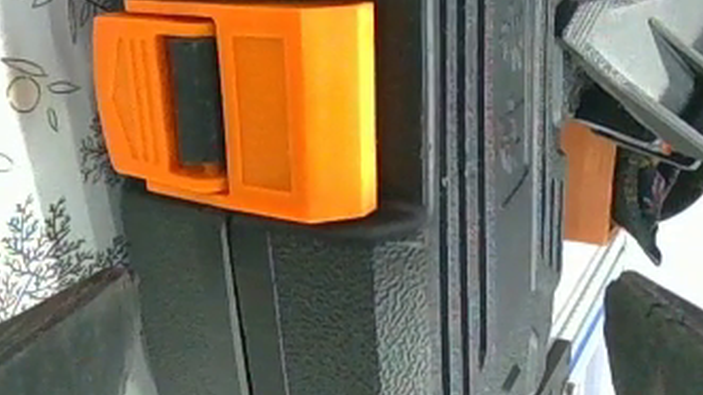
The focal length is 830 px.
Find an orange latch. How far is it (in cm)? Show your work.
Location: (238, 105)
Edge pixels: (235, 3), (235, 209)
Span in the image = 209 - 3 = 206 px
Physical span ≈ 3.7 cm
Distance from the camera = focal length × physical span / span in the image = 830 × 3.7 / 206 = 14.9 cm
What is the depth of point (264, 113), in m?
0.139
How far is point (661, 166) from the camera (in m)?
0.438
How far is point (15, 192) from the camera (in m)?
0.158
